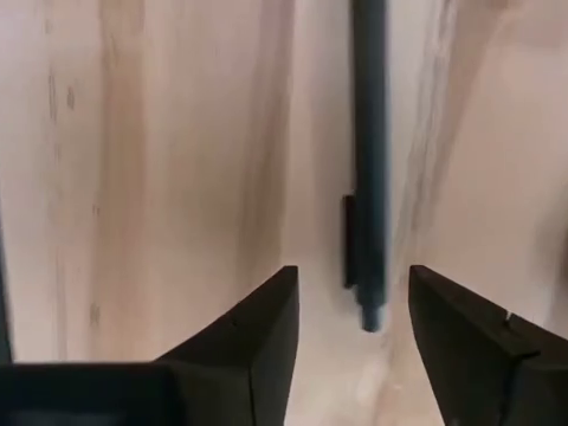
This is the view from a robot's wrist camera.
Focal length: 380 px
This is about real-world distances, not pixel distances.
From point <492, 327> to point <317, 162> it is 0.066 m.
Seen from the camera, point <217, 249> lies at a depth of 0.125 m.
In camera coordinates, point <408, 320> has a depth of 0.121 m.
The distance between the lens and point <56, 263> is 0.135 m.
